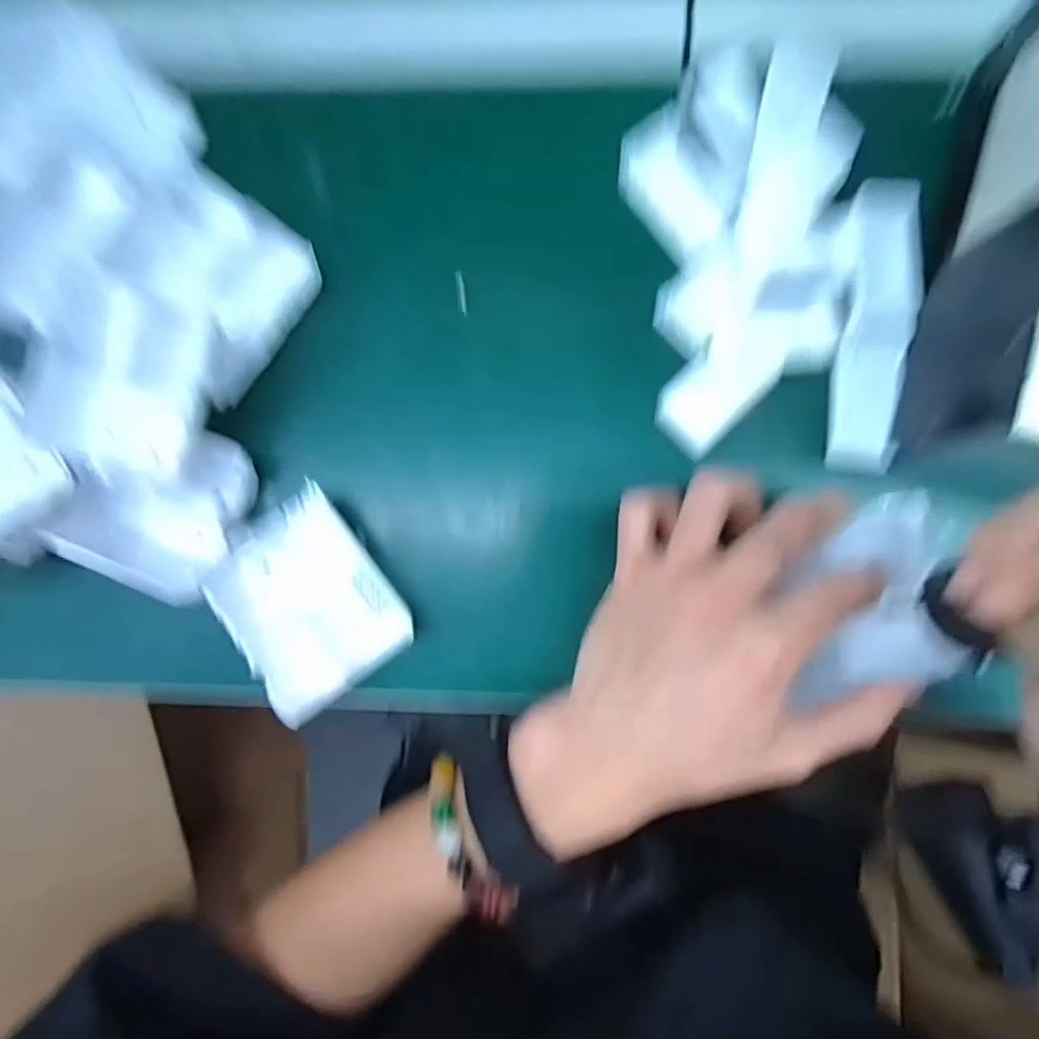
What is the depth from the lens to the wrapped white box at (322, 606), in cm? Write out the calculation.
Edge pixels: (246, 531), (359, 684)
Real size across the line of sight ≈ 8.7 cm
Size in the image = √((359 − 246)² + (684 − 531)²) = 190 px
Focal length ≈ 600 px
Distance = focal length × real size ÷ size in the image = 600 × 8.7 ÷ 190 = 27.5 cm
